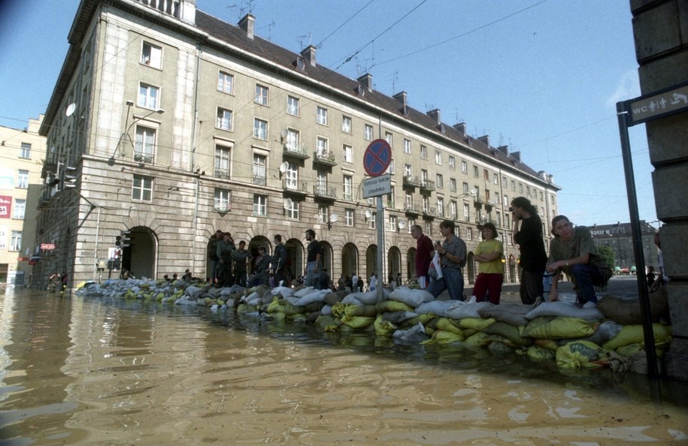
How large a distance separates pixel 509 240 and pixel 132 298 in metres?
49.7

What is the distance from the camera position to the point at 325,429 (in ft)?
7.04

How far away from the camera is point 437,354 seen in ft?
14.2

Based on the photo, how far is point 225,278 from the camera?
11.5 m

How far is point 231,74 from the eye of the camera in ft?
86.2

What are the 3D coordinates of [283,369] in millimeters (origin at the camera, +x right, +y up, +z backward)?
(-523, -1273, -3514)

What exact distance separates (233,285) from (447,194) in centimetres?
3525

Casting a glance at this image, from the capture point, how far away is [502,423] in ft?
7.31

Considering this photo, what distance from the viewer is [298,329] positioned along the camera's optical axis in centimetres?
632

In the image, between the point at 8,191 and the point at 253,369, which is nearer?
the point at 253,369

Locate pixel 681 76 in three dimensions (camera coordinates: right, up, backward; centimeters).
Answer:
(294, 127, -351)

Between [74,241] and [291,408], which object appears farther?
[74,241]

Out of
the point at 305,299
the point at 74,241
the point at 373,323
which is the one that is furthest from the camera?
the point at 74,241

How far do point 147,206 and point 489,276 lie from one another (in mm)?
20609

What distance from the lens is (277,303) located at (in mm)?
7719

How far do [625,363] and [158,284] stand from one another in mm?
14296

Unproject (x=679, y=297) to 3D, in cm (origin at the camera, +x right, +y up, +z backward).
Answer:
(279, -62, -336)

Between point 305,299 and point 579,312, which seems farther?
point 305,299

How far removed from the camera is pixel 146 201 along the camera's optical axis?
21984mm

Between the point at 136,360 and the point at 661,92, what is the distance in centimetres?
519

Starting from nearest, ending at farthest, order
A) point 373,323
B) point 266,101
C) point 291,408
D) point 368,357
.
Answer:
1. point 291,408
2. point 368,357
3. point 373,323
4. point 266,101

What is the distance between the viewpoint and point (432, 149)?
41188mm

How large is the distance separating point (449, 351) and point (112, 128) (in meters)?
22.3
